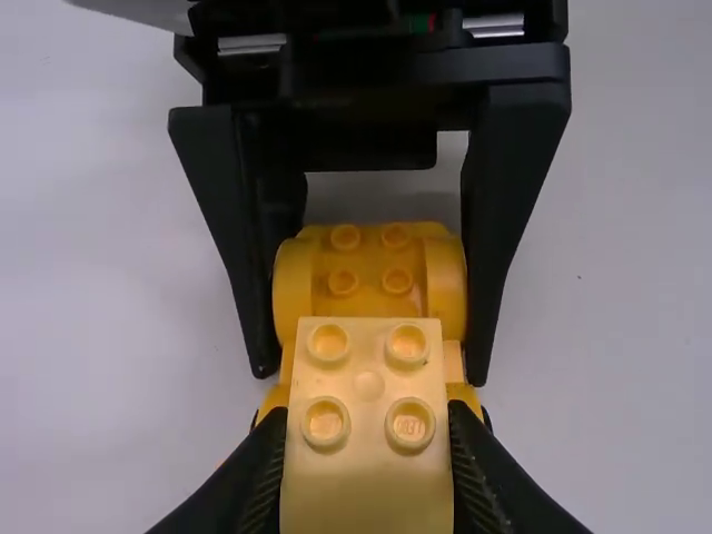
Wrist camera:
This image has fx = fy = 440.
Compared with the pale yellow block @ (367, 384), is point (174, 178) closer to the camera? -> no
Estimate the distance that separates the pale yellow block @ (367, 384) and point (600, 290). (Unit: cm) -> ~10.8 centimeters
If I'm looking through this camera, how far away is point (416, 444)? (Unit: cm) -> ~8.0 centimeters
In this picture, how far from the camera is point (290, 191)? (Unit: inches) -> ~5.7 inches
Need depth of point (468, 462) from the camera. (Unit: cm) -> ~7.0 centimeters
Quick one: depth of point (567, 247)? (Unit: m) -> ~0.165 meters
